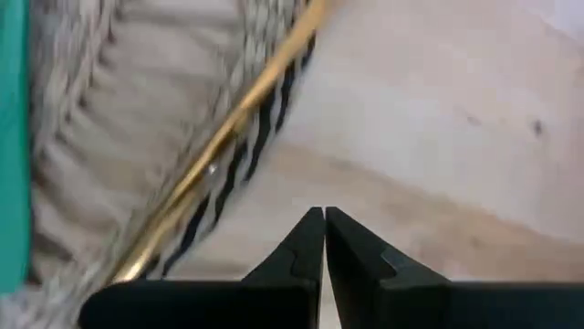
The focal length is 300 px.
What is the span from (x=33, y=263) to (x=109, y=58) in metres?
0.080

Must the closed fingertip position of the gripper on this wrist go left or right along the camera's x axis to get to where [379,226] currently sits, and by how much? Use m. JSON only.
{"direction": "right", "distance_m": 0.029}

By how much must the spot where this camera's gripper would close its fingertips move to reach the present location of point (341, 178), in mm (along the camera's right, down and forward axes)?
(10, -13, 19)

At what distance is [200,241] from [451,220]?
0.120 metres

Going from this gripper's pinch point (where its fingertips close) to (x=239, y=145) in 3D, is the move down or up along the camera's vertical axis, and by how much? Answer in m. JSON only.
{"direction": "up", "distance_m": 0.026}

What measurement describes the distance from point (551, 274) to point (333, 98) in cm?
17.3

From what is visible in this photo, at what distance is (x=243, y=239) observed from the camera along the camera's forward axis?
0.125 meters

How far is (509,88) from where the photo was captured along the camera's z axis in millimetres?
135

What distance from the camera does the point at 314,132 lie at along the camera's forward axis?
0.394 ft

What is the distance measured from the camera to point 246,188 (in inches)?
4.72

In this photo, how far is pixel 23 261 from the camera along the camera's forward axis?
0.344 ft

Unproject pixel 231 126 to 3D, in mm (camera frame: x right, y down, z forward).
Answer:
(-24, -15, 112)

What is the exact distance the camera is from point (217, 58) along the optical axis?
0.345 feet

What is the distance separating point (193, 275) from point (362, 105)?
0.100m

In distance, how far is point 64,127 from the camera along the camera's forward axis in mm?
100

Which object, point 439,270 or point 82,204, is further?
point 439,270

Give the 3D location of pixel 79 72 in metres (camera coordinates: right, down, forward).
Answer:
(-0.071, -0.031, 0.096)

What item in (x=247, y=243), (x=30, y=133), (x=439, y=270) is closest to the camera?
(x=30, y=133)

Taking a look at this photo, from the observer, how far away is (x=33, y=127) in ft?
0.318

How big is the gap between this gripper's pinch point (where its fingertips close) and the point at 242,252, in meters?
0.042

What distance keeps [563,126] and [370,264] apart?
0.151 meters

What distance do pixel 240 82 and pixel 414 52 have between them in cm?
7.2

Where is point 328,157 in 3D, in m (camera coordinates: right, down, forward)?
(0.014, -0.004, 0.124)

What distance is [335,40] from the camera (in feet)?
0.369

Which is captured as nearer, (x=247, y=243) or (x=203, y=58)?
(x=203, y=58)

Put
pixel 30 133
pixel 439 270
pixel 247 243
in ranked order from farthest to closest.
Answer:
pixel 439 270, pixel 247 243, pixel 30 133
